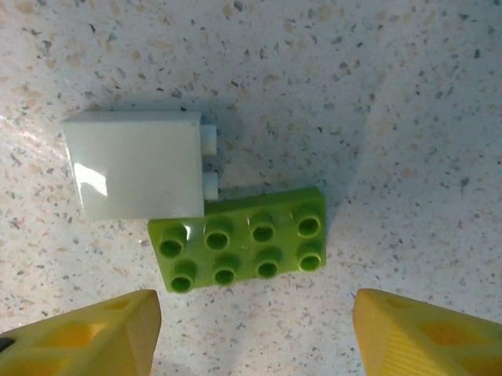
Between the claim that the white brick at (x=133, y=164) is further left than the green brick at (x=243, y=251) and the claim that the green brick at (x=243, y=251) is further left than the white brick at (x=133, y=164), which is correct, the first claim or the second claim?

the first claim

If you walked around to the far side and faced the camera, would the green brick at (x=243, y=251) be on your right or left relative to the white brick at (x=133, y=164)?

left

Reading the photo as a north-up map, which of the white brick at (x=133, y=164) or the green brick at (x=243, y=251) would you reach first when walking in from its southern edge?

the green brick

